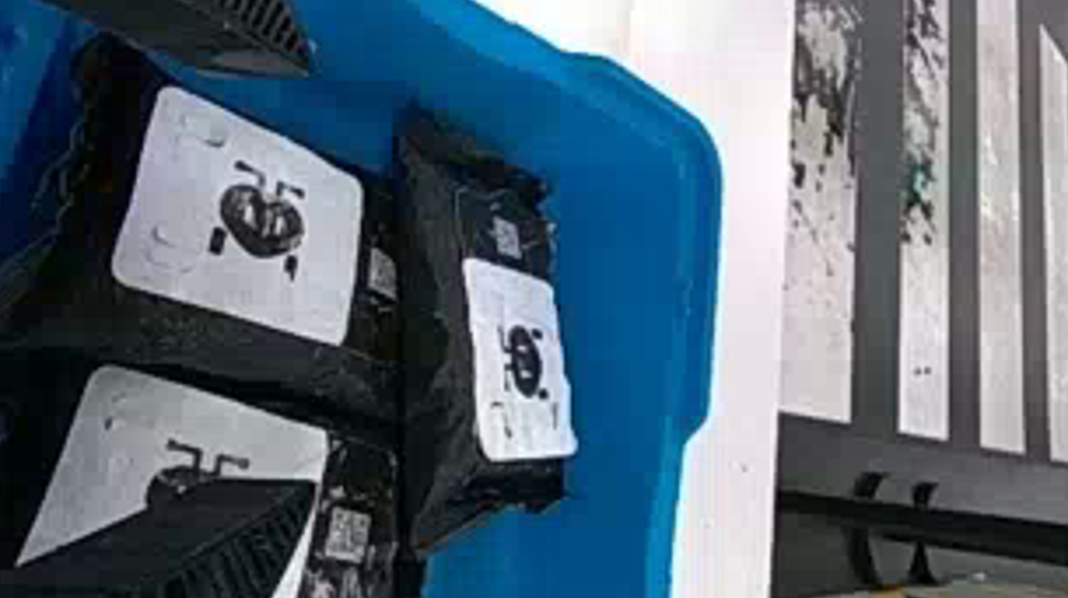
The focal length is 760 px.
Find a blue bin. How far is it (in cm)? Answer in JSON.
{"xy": [544, 596], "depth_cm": 29.1}
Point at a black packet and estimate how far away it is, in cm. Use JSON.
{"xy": [204, 267], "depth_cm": 19.3}
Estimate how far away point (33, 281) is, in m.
0.17
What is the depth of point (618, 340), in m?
0.30
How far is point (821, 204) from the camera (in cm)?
211.0
